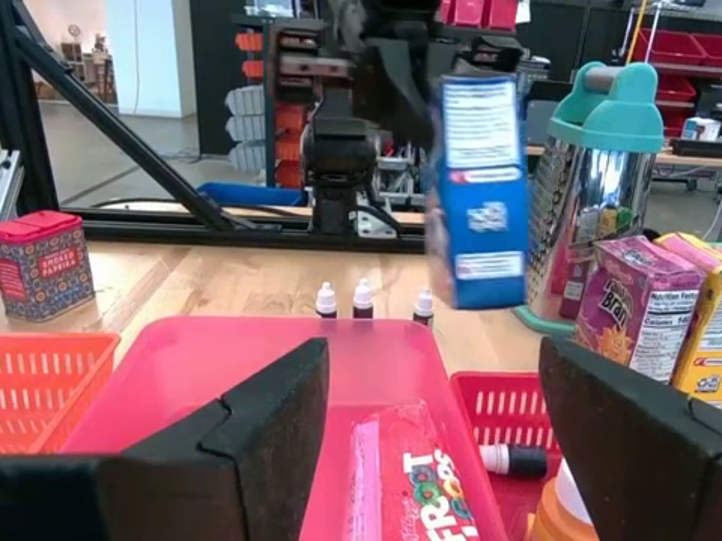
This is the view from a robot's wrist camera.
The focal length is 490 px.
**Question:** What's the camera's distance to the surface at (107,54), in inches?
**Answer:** Approx. 184.9 inches.

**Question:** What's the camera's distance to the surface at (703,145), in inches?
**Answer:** Approx. 83.4 inches.

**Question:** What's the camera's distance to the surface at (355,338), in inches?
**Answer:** Approx. 12.8 inches.

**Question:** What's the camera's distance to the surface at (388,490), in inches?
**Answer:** Approx. 5.0 inches.

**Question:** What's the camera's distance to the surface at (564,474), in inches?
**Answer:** Approx. 7.0 inches.

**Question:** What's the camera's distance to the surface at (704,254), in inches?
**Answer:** Approx. 12.6 inches.

